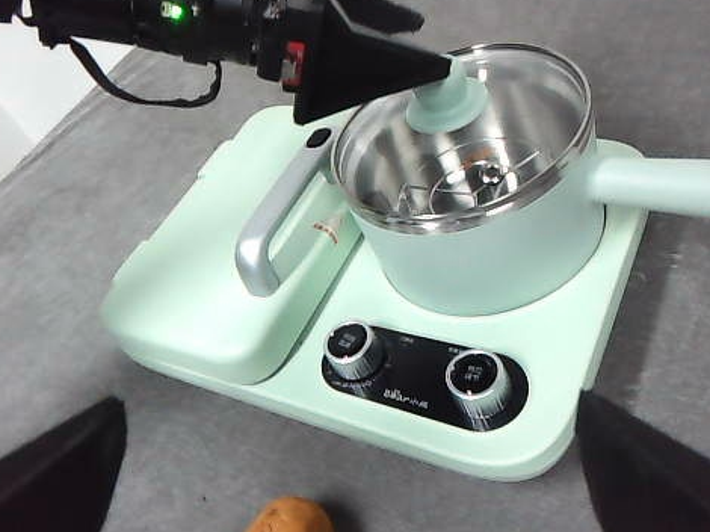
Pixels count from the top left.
Find the depth of the spot at (620,481). Measure in inches. Digits only.
Answer:
4
Estimate depth: the spot at (343,404). Measure in inches. Digits only.
Answer:
16
Which is nearer to the camera, would you say: the spot at (166,29) or the spot at (562,111)?
Answer:
spot at (166,29)
